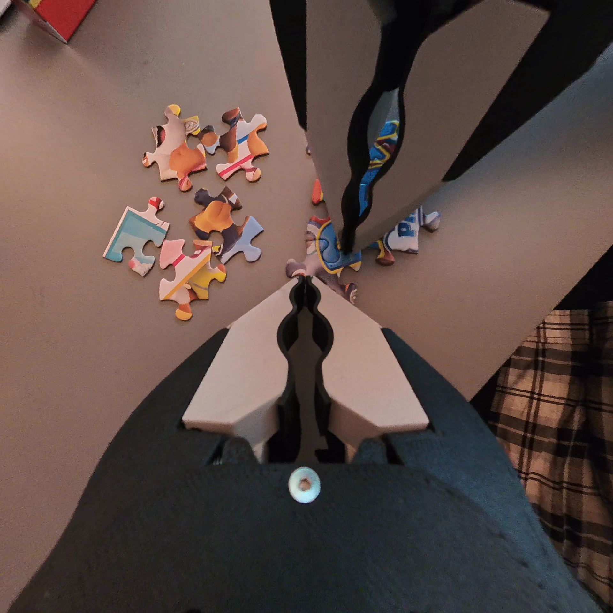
further back: the spot at <537, 3> or the spot at <453, 191>:
The spot at <453, 191>.
nearer of the spot at <97, 246> and the spot at <532, 107>:
The spot at <532, 107>.
the spot at <43, 22> depth from viewpoint:
17 cm.
distance from the spot at <97, 246> to the spot at <100, 329>:
5 cm.
